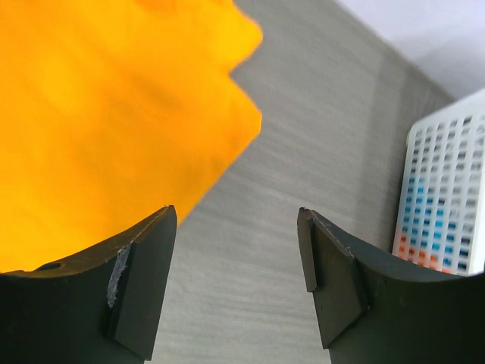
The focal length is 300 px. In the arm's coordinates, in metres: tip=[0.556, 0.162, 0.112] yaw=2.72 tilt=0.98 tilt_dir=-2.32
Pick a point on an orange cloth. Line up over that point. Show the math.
Orange cloth: at (126, 117)
Spot straight below the gripper: (189, 207)
Offset right in the image ≈ -0.047 m
Offset up in the image ≈ 0.065 m
Image right, in the arm's axes = (cos(yaw), sin(yaw)) = (cos(2.72), sin(2.72)) = (-0.912, 0.409)
Image up, in the arm's axes = (-sin(yaw), cos(yaw)) = (-0.409, -0.912)
Move = offset right * image right + offset up * image up = -0.047 * (-0.912, 0.409) + 0.065 * (-0.409, -0.912) = (0.016, -0.079) m
New position = tip + move = (0.556, 0.162) + (0.016, -0.079) = (0.572, 0.083) m
Distance to move = sqrt(0.016^2 + (-0.079)^2) = 0.081 m
Lined up already (within 0.02 m)? 0.081 >= 0.02, so no
